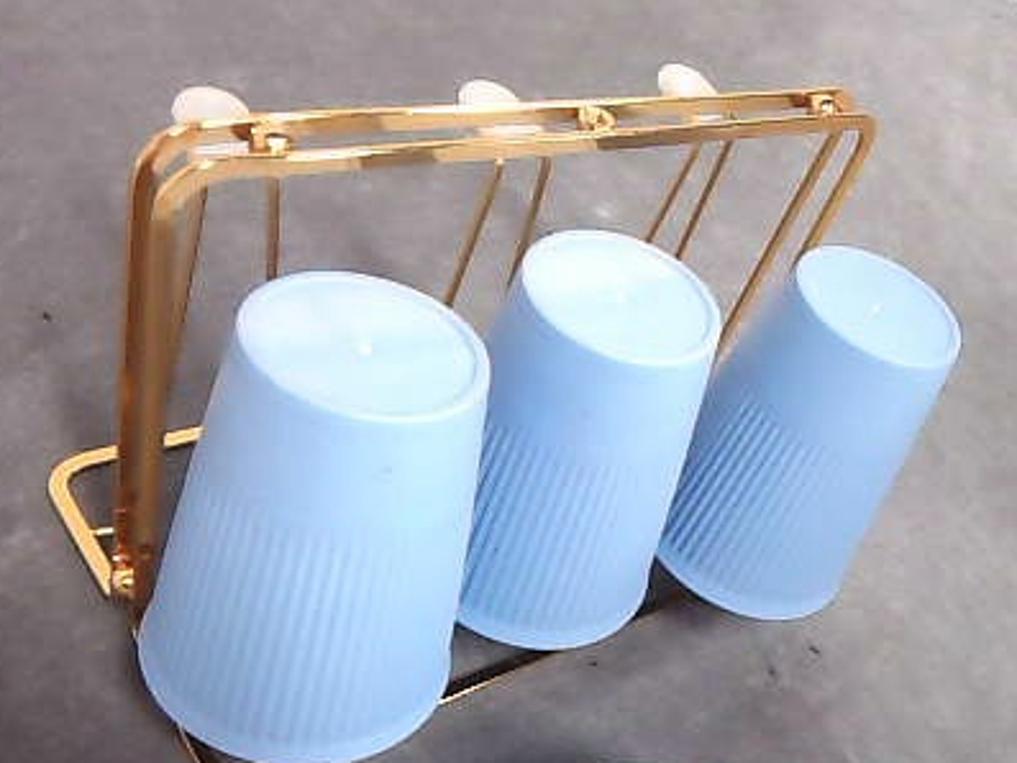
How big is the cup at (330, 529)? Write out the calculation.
Physical size ≈ 12.8 cm
Endpoints: (260, 762), (405, 287)
Apparent size = √((405 - 260)² + (762 - 287)²) = 497 px
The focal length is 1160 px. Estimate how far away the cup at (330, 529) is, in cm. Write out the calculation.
Distance from the camera = focal length × physical size / apparent size = 1160 × 12.8 / 497 = 29.9 cm
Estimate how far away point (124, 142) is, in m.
0.494
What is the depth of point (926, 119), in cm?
80.8
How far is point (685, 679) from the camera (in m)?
0.436
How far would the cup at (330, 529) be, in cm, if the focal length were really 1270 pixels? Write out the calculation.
Distance from the camera = focal length × physical size / apparent size = 1270 × 12.8 / 497 = 32.7 cm
